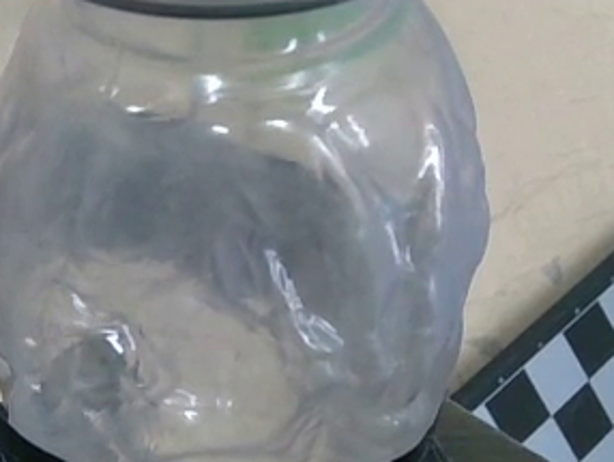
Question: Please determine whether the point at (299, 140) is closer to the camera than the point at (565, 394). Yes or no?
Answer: Yes.

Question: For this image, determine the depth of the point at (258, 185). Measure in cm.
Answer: 6

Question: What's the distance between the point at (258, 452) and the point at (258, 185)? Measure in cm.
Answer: 2

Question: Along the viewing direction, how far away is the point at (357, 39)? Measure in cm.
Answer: 7

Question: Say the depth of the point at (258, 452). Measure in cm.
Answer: 7

